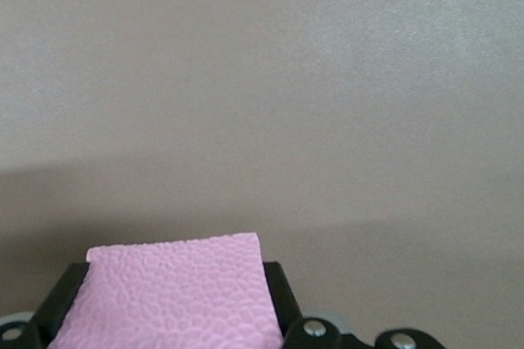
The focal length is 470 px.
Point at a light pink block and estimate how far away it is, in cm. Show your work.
Position in the image: (172, 320)
Endpoints: (59, 333), (274, 313)
Span in pixels = √((274 − 59)² + (333 − 313)²) = 216 px
Physical span ≈ 5.6 cm
Distance from the camera = focal length × physical span ÷ span in pixels = 470 × 5.6 ÷ 216 = 12.2 cm
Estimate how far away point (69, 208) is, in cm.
27.6
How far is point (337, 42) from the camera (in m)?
0.261
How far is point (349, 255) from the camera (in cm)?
25.6
